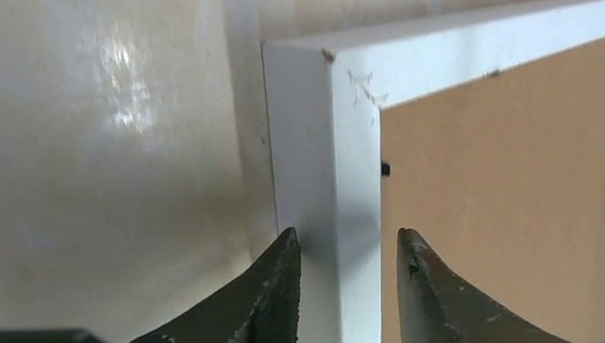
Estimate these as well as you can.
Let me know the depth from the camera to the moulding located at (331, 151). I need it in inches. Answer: 5.1 in
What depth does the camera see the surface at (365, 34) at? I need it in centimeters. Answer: 14.7 cm
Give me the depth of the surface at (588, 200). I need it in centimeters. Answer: 29.9 cm
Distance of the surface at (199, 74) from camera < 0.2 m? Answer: Yes
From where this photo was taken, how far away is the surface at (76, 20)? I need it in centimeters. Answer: 10.8 cm
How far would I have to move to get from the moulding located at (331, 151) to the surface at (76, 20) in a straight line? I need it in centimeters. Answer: 6.1 cm
